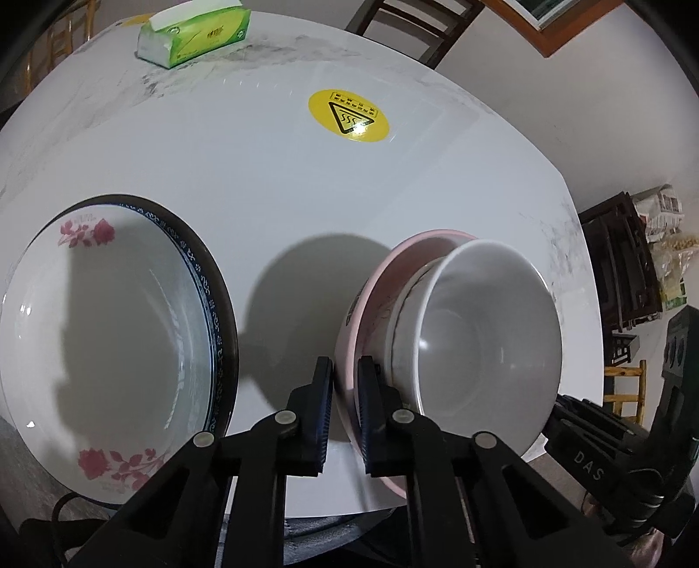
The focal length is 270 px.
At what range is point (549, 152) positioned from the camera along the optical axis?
1.069 metres

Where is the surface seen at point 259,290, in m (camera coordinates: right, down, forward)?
(-0.059, -0.004, 0.172)

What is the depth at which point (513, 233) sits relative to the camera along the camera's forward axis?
31.6 cm

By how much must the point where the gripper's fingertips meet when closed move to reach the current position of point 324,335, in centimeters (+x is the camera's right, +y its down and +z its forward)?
(-1.6, -0.8, 5.1)

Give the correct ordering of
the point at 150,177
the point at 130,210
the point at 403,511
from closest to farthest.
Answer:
the point at 130,210
the point at 150,177
the point at 403,511

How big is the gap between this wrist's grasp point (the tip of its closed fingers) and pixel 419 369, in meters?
0.050

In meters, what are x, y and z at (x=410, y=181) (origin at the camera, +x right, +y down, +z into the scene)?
(0.064, -0.119, 0.254)

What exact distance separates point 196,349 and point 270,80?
294mm

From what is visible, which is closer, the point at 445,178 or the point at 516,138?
the point at 445,178

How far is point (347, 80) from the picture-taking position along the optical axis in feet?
0.895

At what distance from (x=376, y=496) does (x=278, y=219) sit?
0.225m

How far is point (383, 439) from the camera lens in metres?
0.070

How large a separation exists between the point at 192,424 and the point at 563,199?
82.4 centimetres

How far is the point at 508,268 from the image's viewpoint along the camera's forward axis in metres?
0.134

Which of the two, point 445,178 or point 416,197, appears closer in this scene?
point 416,197

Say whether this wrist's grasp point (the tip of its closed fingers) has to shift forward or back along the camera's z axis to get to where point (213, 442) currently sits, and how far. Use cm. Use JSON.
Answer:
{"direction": "back", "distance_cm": 6.7}

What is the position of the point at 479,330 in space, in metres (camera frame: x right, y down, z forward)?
(0.087, 0.022, 0.162)

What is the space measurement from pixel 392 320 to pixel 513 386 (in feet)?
0.345

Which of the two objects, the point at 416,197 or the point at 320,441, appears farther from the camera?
the point at 416,197

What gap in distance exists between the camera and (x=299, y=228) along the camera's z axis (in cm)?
19.4

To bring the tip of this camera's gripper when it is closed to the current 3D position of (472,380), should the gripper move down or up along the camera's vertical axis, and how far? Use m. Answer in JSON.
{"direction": "down", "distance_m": 0.020}

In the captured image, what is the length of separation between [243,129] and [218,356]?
0.654 feet

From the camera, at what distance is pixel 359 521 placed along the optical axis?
18.3 cm

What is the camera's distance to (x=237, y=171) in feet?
0.607

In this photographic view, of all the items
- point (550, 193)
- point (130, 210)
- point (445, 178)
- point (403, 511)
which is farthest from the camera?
point (550, 193)

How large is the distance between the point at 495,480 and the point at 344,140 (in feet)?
0.917

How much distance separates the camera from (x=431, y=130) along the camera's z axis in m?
0.304
